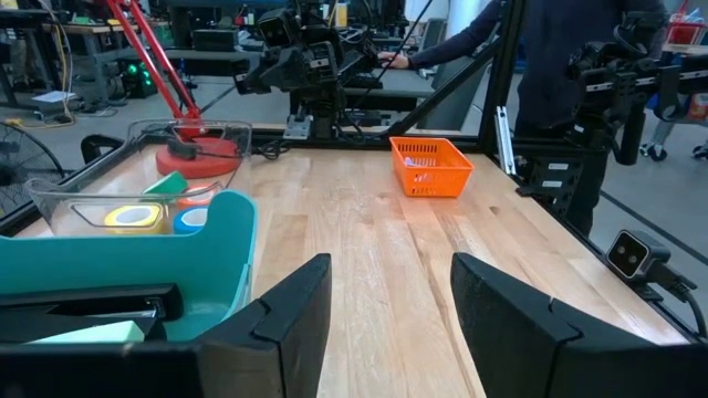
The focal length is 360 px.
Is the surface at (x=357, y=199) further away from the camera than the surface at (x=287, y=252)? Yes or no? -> yes
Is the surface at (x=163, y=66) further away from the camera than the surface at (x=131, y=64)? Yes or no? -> no
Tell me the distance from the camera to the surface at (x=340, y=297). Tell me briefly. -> It's about 36.4 centimetres away.
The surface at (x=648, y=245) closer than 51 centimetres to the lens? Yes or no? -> yes
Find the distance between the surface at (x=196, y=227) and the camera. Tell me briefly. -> Depth: 41.0 centimetres.
